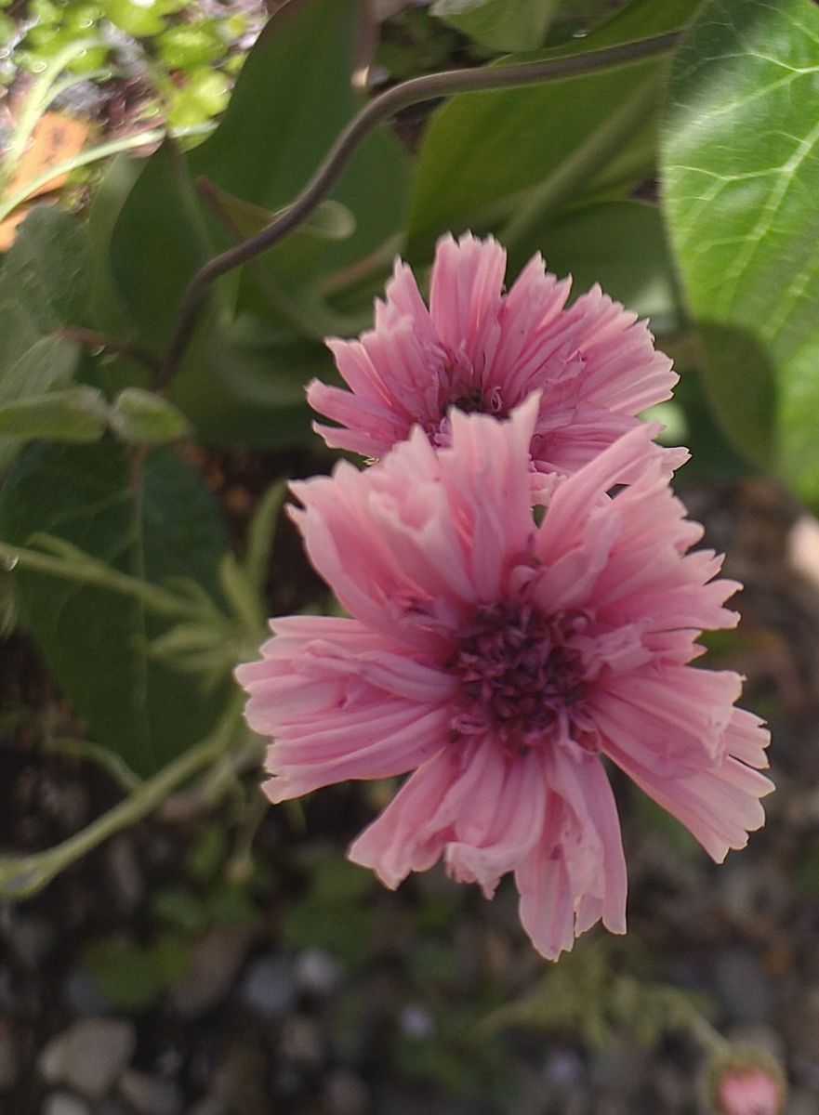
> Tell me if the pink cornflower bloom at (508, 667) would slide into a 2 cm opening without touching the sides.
no
